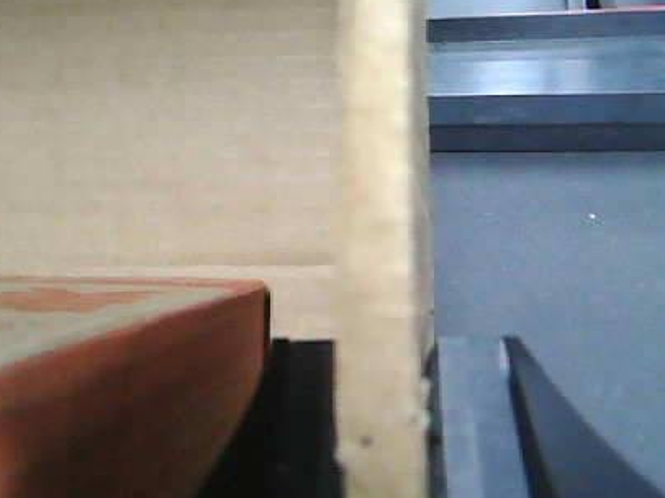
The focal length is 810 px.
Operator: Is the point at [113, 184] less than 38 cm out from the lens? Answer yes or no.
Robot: Yes.
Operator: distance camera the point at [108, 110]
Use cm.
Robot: Somewhere near 27.7 cm.
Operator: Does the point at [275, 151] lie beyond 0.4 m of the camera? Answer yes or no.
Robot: No.
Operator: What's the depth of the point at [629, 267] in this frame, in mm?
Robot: Approximately 683 mm.
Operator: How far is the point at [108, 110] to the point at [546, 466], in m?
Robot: Roughly 0.232 m in a straight line.
